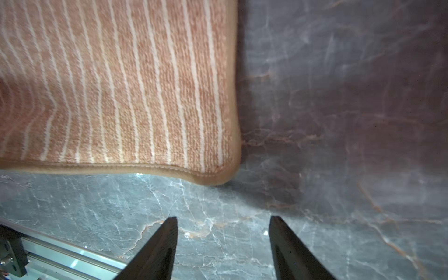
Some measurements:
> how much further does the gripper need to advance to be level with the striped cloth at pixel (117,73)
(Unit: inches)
2.2 in
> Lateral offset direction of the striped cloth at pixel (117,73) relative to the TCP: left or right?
Left
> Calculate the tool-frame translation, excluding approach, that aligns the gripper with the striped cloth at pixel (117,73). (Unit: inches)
Left 3.0 in, up 3.0 in
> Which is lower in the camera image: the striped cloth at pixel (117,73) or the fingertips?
The fingertips
